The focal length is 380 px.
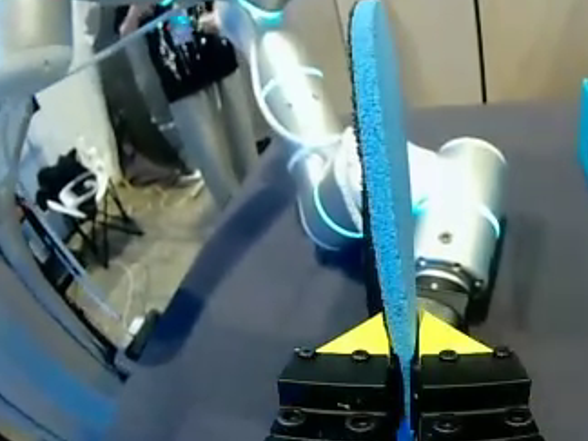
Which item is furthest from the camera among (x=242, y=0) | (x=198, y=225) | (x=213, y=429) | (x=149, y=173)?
(x=149, y=173)

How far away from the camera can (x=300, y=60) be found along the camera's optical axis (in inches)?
20.53

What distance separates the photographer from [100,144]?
2.811 meters

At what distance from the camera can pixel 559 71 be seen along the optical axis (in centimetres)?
128.3

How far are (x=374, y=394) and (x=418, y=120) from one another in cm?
77.4

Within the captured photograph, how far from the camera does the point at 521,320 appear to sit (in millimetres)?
362

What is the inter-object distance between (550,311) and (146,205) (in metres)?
2.665

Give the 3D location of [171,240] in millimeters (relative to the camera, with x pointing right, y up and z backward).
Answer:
(-728, -129, -2174)

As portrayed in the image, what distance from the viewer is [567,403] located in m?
0.271

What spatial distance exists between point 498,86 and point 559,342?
4.604 feet

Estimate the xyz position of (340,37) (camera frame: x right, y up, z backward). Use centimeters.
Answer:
(20.9, 97.4, -186.9)

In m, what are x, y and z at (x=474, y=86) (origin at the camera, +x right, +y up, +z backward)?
(0.750, 0.571, -1.413)

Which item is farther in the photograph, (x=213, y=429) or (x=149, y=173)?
(x=149, y=173)

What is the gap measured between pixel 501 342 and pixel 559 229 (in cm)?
19.6

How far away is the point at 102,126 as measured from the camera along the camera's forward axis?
2.846m

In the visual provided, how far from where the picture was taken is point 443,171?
406mm

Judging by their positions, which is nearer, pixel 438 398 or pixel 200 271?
pixel 438 398

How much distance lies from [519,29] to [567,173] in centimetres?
109.6

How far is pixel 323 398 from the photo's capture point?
8.4 cm

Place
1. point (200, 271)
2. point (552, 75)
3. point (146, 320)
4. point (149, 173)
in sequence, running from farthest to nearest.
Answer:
1. point (149, 173)
2. point (552, 75)
3. point (146, 320)
4. point (200, 271)

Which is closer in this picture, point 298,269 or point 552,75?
point 298,269

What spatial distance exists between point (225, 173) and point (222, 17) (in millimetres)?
1456

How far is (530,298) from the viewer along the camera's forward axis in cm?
37.6
